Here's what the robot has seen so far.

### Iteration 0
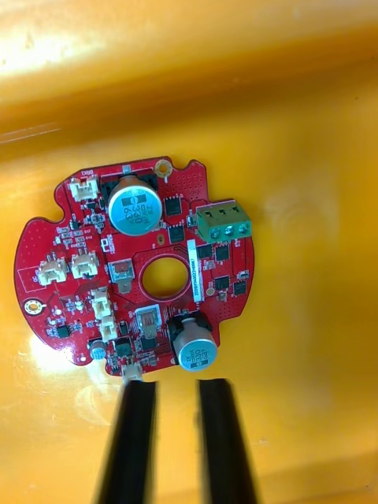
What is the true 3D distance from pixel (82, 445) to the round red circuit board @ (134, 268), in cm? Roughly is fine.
12 cm
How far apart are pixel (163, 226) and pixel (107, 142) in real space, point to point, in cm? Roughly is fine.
4 cm
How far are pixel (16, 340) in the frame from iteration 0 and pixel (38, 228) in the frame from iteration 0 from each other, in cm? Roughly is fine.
6 cm

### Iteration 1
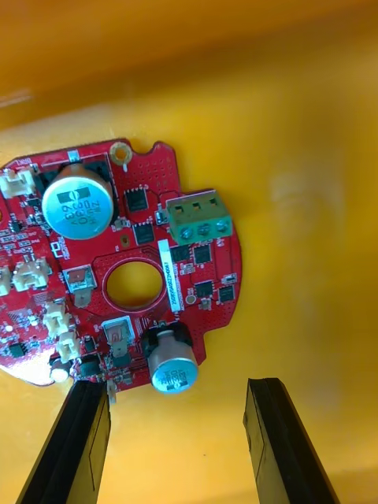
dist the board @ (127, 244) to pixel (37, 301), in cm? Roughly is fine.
3 cm
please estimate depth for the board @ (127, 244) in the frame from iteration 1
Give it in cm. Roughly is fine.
10 cm

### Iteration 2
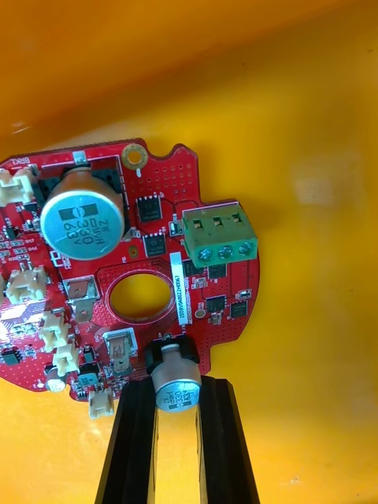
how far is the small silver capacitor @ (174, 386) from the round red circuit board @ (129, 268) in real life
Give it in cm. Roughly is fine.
4 cm
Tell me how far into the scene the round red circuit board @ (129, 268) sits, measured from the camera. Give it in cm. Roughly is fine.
9 cm
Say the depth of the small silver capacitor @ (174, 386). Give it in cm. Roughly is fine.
9 cm
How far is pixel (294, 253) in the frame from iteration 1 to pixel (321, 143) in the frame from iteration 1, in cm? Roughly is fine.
4 cm
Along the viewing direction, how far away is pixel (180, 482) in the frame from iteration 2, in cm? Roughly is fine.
15 cm
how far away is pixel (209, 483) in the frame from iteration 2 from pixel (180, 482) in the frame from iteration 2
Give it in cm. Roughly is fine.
11 cm
